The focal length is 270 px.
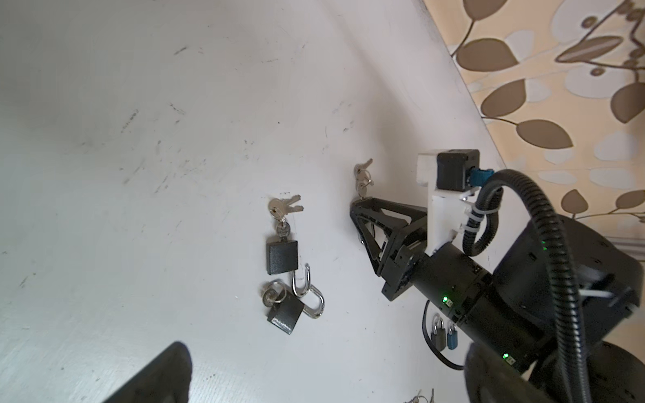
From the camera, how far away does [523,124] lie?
57.5 cm

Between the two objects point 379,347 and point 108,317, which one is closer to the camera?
point 108,317

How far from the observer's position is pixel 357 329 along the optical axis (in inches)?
13.75

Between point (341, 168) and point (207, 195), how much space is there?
0.157m

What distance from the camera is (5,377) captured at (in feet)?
0.557

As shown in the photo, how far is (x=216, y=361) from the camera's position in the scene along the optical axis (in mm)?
244

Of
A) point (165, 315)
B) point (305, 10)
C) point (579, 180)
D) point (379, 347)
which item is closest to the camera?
point (165, 315)

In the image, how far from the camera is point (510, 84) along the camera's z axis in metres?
0.519

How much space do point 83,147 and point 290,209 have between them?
167mm

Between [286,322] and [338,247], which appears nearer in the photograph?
[286,322]

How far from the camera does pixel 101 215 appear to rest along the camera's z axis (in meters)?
0.197

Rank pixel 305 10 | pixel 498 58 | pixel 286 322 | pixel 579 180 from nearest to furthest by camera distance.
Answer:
1. pixel 286 322
2. pixel 305 10
3. pixel 498 58
4. pixel 579 180

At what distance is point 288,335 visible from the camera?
287 millimetres

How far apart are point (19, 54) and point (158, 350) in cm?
20.8

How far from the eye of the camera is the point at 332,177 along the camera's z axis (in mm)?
323

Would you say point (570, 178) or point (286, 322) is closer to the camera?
point (286, 322)

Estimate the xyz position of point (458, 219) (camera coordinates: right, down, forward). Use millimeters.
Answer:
(127, 16, 251)

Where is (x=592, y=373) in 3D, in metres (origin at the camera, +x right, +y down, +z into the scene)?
(0.193, 0.115, 0.189)

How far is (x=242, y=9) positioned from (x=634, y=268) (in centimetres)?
35.9

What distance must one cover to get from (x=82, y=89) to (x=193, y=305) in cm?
16.9

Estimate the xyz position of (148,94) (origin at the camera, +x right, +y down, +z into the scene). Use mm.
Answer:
(-133, -77, 214)

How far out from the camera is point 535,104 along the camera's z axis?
1.735 feet

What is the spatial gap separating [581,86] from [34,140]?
715 mm
